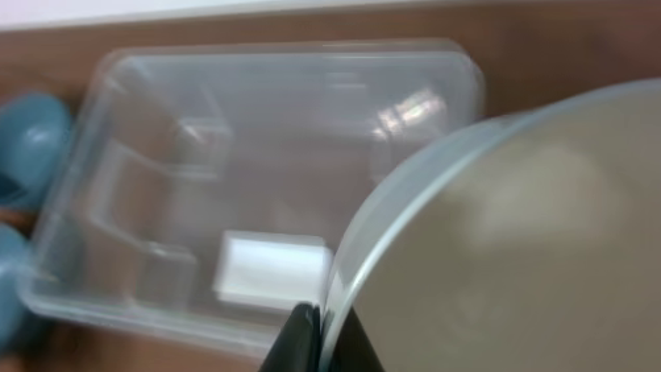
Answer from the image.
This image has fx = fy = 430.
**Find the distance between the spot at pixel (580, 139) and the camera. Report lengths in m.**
about 0.102 metres

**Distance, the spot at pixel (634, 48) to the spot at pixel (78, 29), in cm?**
about 80.7 centimetres

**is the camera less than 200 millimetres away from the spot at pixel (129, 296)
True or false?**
false

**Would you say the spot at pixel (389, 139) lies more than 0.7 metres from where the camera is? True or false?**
false

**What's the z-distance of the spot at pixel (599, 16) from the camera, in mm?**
about 502 millimetres

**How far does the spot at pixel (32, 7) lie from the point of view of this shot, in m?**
about 0.689 metres

